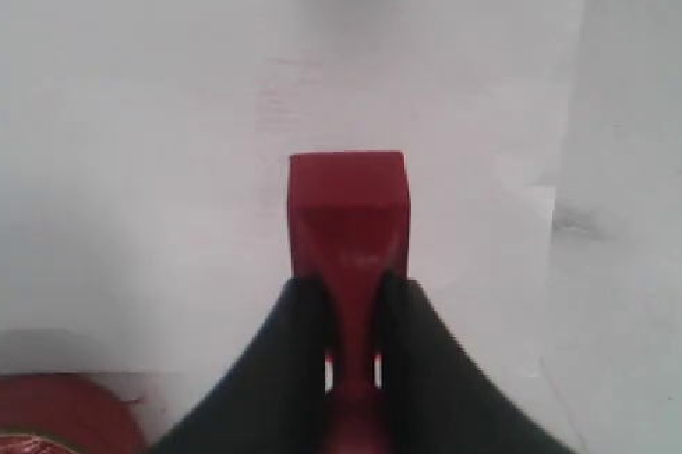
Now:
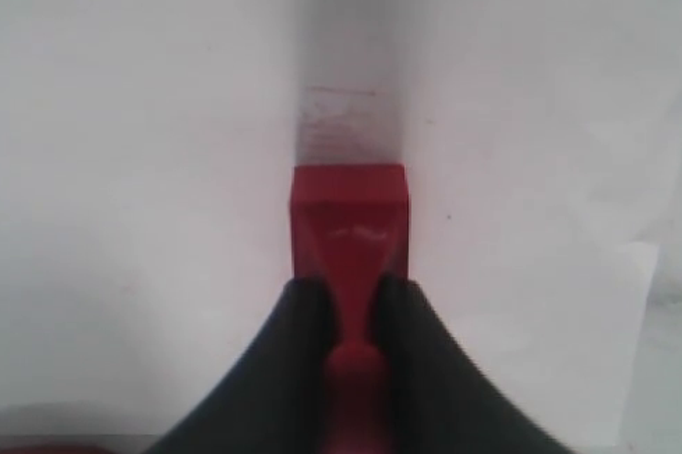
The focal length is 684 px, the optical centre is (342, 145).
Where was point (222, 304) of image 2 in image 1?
[204, 231]
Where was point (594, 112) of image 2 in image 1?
[497, 71]
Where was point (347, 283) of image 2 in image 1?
moved
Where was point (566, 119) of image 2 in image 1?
[476, 77]
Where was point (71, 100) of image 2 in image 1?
[89, 57]
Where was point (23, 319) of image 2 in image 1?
[41, 241]
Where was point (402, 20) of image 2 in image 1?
out of view
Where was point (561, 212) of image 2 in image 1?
[476, 154]
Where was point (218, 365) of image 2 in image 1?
[200, 285]
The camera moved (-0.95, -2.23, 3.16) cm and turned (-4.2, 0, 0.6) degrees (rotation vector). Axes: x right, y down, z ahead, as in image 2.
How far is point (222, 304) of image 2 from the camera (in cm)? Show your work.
Same point in image 1: (204, 231)
Lens distortion: small
Without the rotation = (204, 231) rotated by (4.2, 0, -0.6) degrees = (206, 182)
Shift in y = 182 - 304 = -122 px
Pixels from centre = 182 - 145 = 37 px
Depth = (focal length · move down - pixels from centre · move ahead) / shift = (684 · (-2.23) - 37 · 3.16) / (-122) = (-1525.32 - 116.92) / (-122) = -1642.24 / (-122) = 13.5 cm
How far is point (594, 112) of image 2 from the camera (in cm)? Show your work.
Same point in image 1: (497, 71)
Lens distortion: small
Without the rotation = (497, 71) rotated by (4.2, 0, -0.6) degrees = (498, 18)
Shift in x = 498 - 594 = -96 px
Pixels from centre = 498 - 342 = 156 px
Depth = (focal length · move right - pixels from centre · move ahead) / shift = (684 · (-0.95) - 156 · 3.16) / (-96) = (-649.8 - 492.96) / (-96) = -1142.76 / (-96) = 11.9 cm
